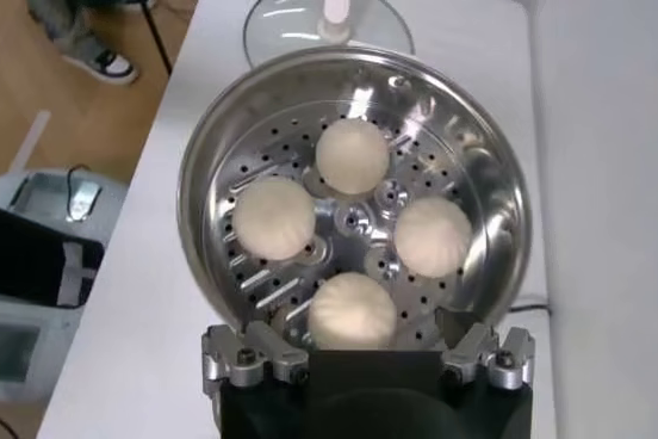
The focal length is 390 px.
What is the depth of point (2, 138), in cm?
128.0
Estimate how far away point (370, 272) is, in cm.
37.4
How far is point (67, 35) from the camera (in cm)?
132.3
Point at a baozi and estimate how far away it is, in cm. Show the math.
Position in the image: (352, 155)
Edge pixels: (315, 156), (390, 156)
Apparent size = 390 − 315 = 75 px
Physical size ≈ 7.4 cm
Distance = focal length × physical size / apparent size = 390 × 7.4 / 75 = 38.5 cm
